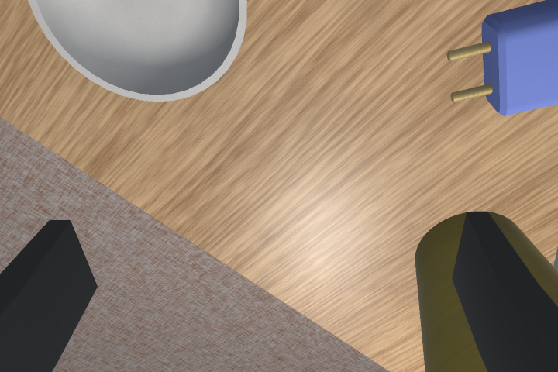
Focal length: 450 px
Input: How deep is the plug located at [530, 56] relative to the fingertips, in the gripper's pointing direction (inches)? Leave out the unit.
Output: 3.7
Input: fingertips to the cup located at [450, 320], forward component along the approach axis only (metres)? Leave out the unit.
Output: 0.050
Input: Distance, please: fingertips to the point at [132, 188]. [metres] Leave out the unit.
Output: 0.160
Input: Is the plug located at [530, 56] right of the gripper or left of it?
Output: right
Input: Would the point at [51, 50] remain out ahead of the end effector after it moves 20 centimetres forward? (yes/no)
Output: no
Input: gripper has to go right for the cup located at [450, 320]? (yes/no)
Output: yes
